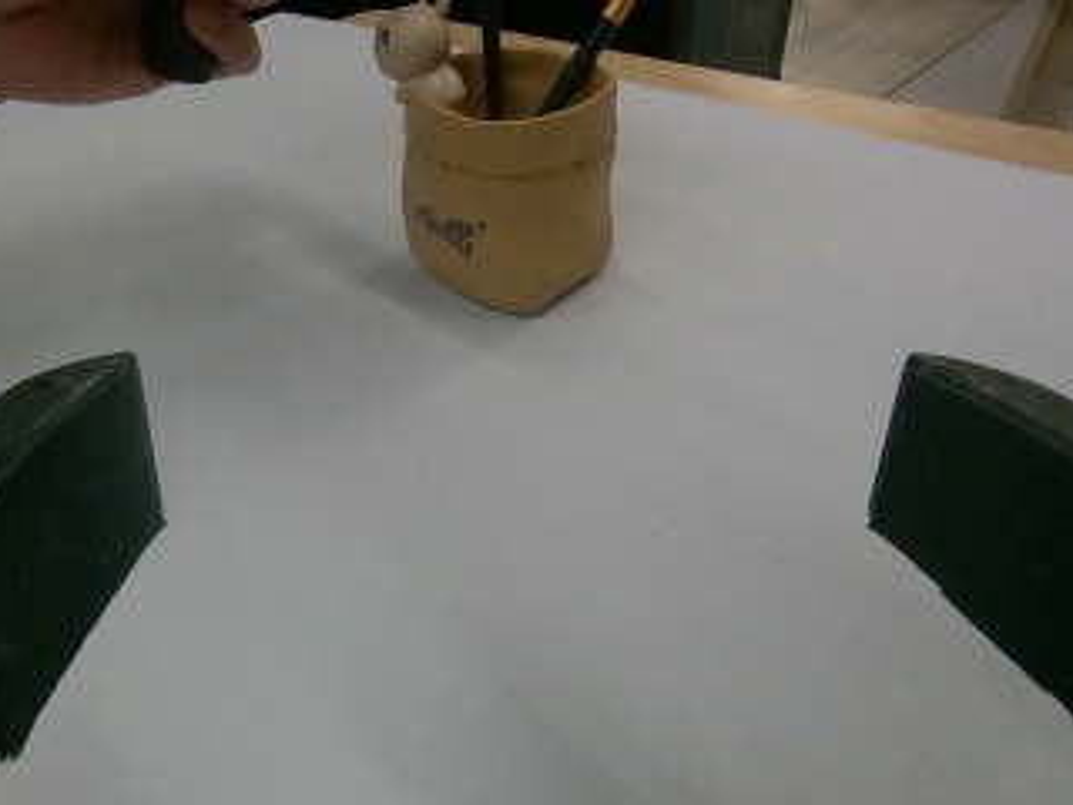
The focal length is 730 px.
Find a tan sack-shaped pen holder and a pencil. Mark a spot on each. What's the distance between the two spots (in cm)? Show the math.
Tan sack-shaped pen holder: at (507, 216), depth ≈ 25.1 cm
Pencil: at (487, 41), depth ≈ 25.4 cm
Offset across the image ≈ 6.2 cm
Depth offset = 25.4 − 25.1 = 0.3 cm
Straight-line distance = √(offset across the image² + depth offset²) = √(6.2² + 0.3²) = 6.2 cm
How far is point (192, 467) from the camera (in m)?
0.236
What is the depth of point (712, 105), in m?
0.417
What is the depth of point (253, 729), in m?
0.169
